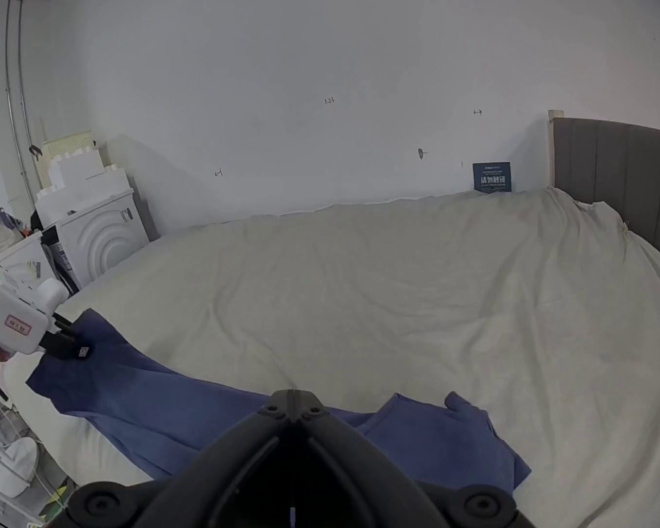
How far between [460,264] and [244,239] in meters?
0.727

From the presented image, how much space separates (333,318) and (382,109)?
93.7cm

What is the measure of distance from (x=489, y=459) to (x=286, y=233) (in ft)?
2.795

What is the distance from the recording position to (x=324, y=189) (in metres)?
1.221

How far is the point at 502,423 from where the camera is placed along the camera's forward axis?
235 millimetres

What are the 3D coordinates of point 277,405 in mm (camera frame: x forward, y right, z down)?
(88, -18, 51)

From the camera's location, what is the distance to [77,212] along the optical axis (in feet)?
3.165

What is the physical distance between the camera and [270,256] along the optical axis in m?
0.771

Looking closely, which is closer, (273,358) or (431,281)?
(273,358)

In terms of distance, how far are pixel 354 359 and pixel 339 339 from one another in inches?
1.96

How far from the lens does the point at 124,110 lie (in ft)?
3.964

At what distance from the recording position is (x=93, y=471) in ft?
0.702

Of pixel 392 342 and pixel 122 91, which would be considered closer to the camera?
pixel 392 342

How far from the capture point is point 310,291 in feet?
1.828

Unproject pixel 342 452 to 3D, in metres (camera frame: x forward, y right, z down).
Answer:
(0.064, 0.005, 0.051)

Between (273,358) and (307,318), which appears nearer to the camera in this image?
(273,358)

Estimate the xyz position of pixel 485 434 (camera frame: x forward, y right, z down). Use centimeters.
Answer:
(20.3, 15.2, 15.7)

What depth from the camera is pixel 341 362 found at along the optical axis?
0.371 metres

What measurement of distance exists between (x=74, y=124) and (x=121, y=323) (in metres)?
1.995

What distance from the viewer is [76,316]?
0.648m

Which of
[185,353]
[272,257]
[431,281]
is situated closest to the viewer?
[185,353]

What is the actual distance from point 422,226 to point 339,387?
56.1cm

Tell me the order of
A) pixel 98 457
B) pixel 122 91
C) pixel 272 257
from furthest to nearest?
pixel 122 91 > pixel 272 257 > pixel 98 457
